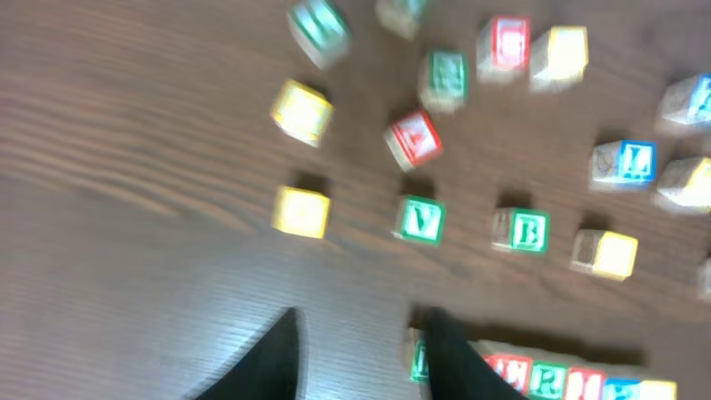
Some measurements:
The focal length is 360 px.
Measured along the approach axis, the fingertips are short of the small wooden cube at 411,133 by 193 millimeters.
To grasp the yellow cube at 302,205, the jaws have to slide left.
From the end effector fingertips to the yellow block at 616,253 it is 276 millimeters.
The along-axis distance from the fingertips to the yellow cube at 302,205 works out to 159 millimeters.
